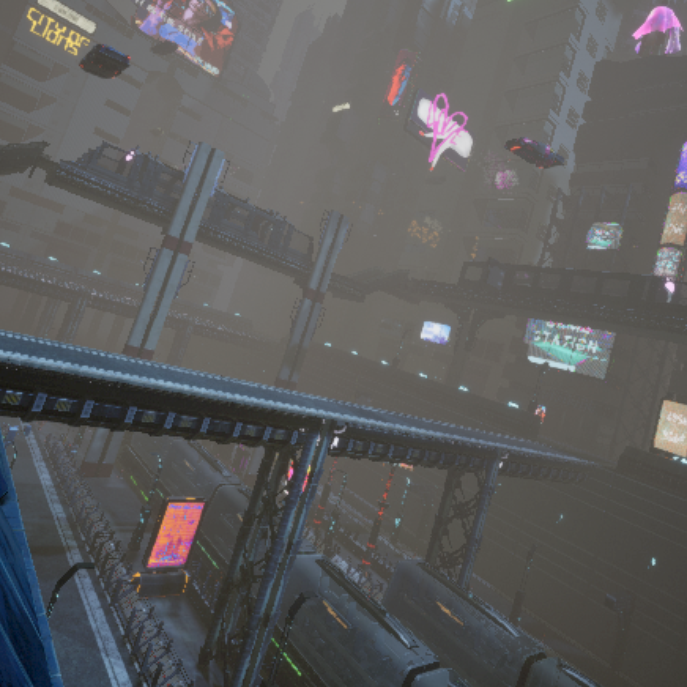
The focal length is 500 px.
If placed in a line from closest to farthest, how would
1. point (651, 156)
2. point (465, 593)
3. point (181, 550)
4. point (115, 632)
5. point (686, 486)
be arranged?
point (115, 632) → point (465, 593) → point (181, 550) → point (686, 486) → point (651, 156)

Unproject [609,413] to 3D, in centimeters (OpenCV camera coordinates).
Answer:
(2694, 674, 5128)

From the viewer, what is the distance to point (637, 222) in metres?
51.0

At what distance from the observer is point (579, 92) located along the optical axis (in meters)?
69.7

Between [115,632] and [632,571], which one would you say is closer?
[115,632]

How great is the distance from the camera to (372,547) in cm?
3811

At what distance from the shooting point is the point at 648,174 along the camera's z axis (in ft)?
167

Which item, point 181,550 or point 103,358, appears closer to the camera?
point 103,358

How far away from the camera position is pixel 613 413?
5195cm

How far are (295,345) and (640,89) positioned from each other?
161 feet

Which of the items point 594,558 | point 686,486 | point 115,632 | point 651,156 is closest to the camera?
point 115,632

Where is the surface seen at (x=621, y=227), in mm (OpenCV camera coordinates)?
(28581, -12104, 49529)

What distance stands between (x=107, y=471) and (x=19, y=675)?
43005mm

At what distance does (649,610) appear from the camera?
34.7 m

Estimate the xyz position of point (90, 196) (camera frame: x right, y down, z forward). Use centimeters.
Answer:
(-1950, -1162, 3861)

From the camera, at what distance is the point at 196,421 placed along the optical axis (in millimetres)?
18836

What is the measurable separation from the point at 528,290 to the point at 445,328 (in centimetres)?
2549

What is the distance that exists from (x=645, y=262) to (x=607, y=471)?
91.1 feet

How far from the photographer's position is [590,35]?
2726 inches

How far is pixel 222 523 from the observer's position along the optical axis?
1289 inches

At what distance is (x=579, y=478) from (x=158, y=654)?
96.3ft

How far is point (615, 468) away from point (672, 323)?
11.9m

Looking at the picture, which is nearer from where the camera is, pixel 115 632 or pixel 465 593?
pixel 115 632
